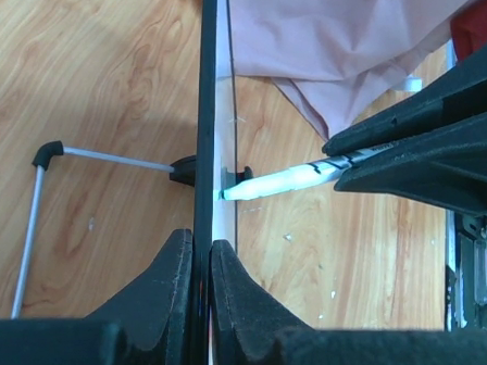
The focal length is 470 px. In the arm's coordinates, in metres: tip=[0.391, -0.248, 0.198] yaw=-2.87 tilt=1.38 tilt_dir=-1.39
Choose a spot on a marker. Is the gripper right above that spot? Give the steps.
Marker: at (308, 175)
Where the gripper would land: (82, 335)
Gap right in the picture ≈ 0.050 m
Gap up in the picture ≈ 0.041 m
Picture right, in the arm's axes = (cos(yaw), sin(yaw)) = (cos(-2.87), sin(-2.87)) = (-0.963, -0.268)
Picture up, in the arm's axes = (-sin(yaw), cos(yaw)) = (0.268, -0.963)
Move = gap right * picture right + gap up * picture up = 0.050 * (-0.963, -0.268) + 0.041 * (0.268, -0.963) = (-0.037, -0.053) m
Target = tip + move = (0.391, -0.248) + (-0.037, -0.053) = (0.354, -0.301) m
Distance to move = sqrt((-0.037)^2 + (-0.053)^2) = 0.065 m
Lined up (within 0.02 m)? 0.065 >= 0.02, so no
